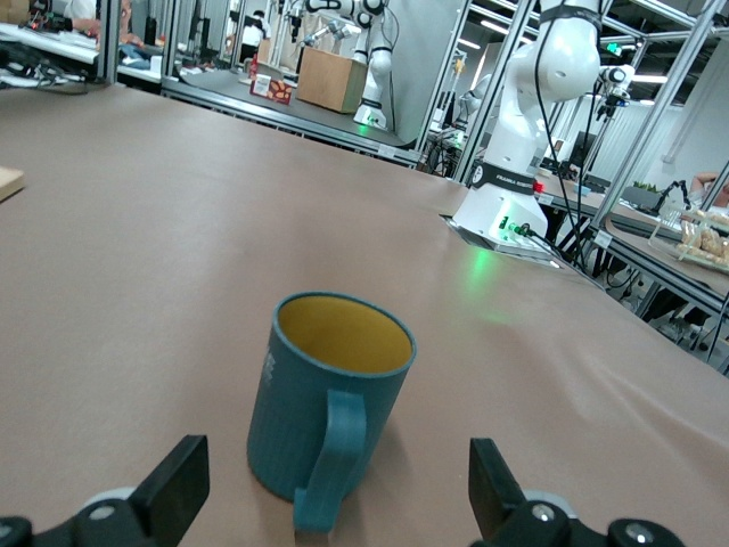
which direction in depth does the cup travel to get to the cardboard box at <343, 74>: farther from the camera or closer to it? Answer: farther
In the image, to move the cardboard box at <343, 74> to the cup, is the direction down or up? Answer: down
Is the cup over 3 centimetres across? Yes or no? Answer: Yes.
